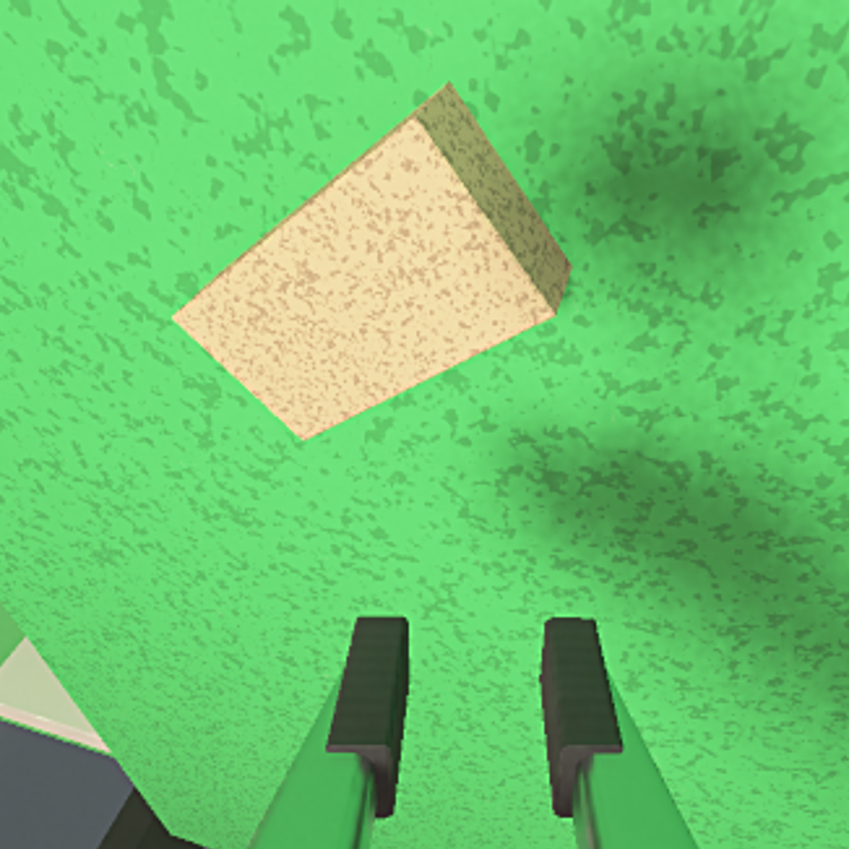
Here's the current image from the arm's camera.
[request] How much do the fingers need to go left or right to get in line with the spot at pixel (595, 503)?
[reply] Right 1.9 inches.
[request] Gripper needs to face the box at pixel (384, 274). What's the shift across and up/down?
[reply] Left 1.0 inches and up 1.7 inches.
[request] how much distance between gripper fingers and the spot at pixel (259, 131)
[reply] 6.6 inches.
[request] Is the spot at pixel (386, 545) less than 5 inches away from the gripper tips or not?
[reply] No.
